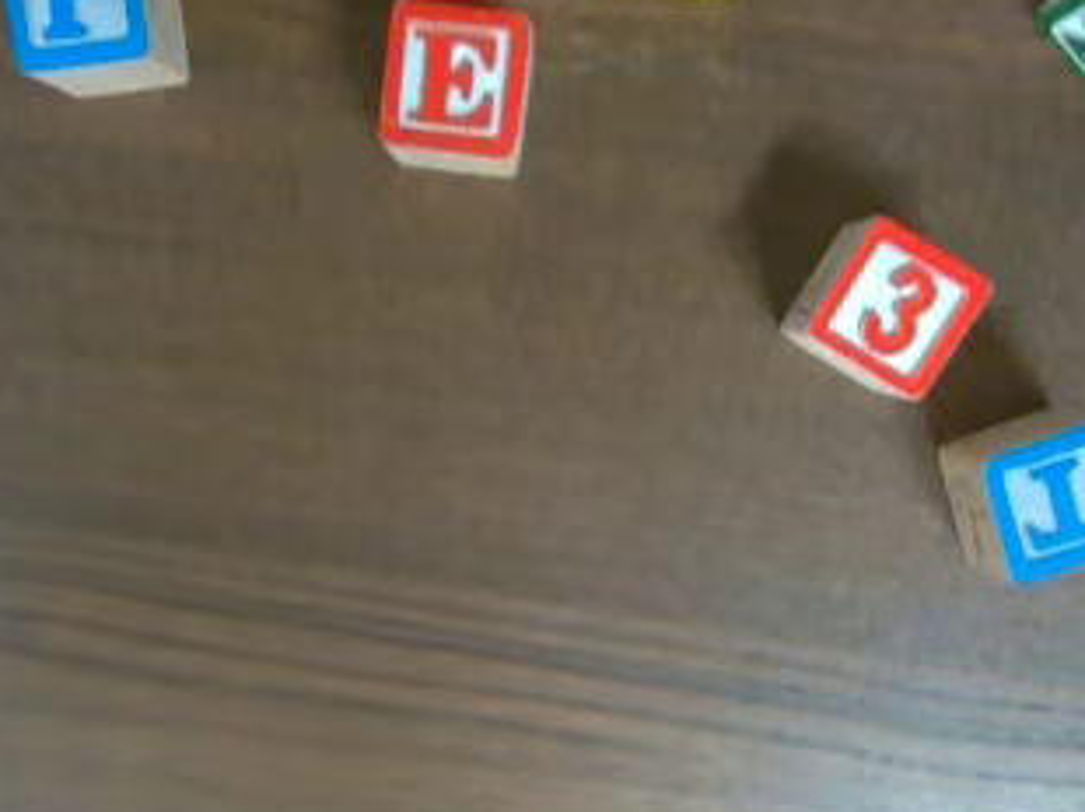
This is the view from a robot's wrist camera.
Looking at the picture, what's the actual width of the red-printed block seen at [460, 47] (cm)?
3.0 cm
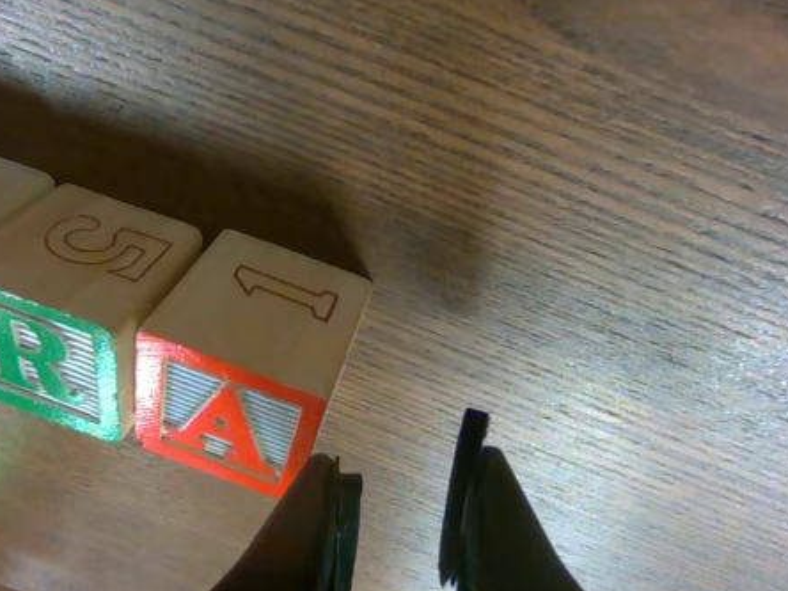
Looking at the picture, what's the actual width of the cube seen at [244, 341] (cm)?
3.0 cm
